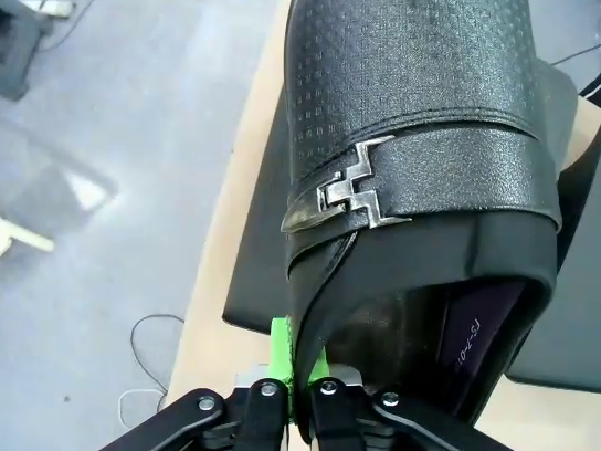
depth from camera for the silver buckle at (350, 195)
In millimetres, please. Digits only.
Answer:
95
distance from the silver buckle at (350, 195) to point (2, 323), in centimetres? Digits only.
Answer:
151.3
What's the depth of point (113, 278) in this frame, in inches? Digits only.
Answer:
44.2
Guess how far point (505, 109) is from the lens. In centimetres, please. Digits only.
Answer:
9.0
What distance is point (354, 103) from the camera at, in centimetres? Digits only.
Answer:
9.8
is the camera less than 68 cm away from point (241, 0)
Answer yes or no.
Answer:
no
